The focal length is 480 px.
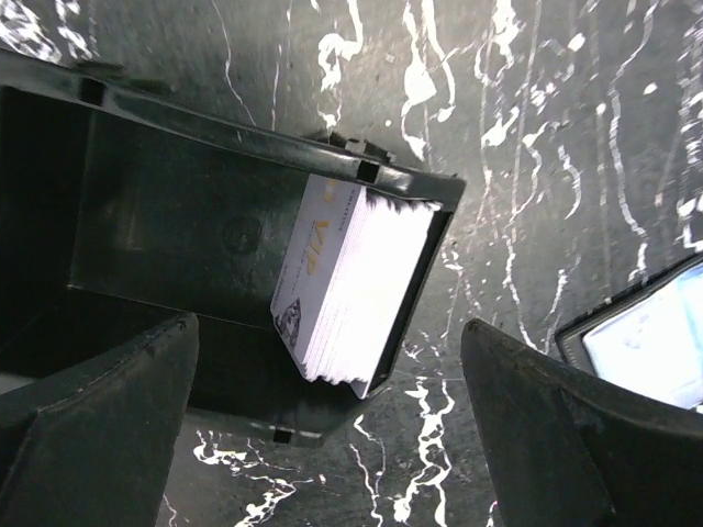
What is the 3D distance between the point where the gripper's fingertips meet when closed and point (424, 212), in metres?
0.069

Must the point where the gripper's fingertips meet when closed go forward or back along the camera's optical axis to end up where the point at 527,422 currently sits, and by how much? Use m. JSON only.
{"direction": "back", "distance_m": 0.050}

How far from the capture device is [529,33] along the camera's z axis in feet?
0.748

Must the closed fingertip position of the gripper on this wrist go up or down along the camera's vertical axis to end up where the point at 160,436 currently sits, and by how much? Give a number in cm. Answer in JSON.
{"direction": "down", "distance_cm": 2.4}

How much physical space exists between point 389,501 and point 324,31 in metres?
0.287

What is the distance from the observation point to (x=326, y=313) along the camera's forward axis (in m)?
0.200

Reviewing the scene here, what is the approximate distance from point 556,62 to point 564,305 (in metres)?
0.136

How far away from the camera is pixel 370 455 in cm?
30.2

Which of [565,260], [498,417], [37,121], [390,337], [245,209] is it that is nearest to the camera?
[498,417]

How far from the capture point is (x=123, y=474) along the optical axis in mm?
95

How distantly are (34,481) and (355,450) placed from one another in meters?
0.253

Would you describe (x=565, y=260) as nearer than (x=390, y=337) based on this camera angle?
No

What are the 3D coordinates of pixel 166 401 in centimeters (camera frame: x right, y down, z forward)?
(-4.8, 3.5, 12.0)

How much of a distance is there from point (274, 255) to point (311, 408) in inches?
3.24

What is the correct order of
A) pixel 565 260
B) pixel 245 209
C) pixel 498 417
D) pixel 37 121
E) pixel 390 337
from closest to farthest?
pixel 498 417 → pixel 37 121 → pixel 390 337 → pixel 245 209 → pixel 565 260

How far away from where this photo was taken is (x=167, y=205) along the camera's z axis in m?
0.229

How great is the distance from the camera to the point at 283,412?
0.197 m

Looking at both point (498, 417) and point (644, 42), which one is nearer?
point (498, 417)

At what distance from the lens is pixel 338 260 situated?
7.55 inches

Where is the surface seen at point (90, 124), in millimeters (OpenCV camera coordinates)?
(-119, -63, 212)

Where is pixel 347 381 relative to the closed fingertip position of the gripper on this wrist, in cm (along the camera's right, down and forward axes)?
(0.6, 3.5, 7.0)

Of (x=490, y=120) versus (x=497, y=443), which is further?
(x=490, y=120)

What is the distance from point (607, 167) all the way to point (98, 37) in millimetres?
258

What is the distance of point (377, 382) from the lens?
0.708 feet

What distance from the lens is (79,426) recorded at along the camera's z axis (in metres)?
0.079

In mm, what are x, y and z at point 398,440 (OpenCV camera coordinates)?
(30, 113, 302)

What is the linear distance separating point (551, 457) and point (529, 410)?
0.44 inches
